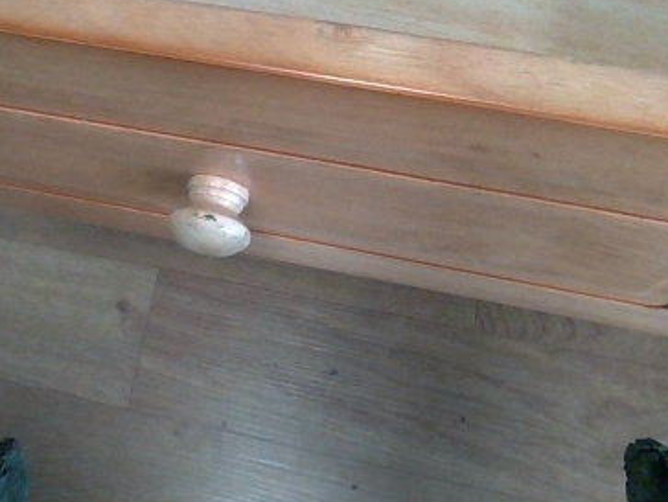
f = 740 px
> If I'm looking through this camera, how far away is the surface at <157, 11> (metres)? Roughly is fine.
about 0.15 m
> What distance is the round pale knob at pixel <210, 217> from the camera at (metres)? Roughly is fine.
about 0.20 m
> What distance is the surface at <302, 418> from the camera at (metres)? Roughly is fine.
about 0.52 m
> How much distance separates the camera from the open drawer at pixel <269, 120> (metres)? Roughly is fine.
about 0.17 m
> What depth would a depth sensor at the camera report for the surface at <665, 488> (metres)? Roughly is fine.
about 0.09 m
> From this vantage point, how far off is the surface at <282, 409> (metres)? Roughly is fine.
about 0.52 m
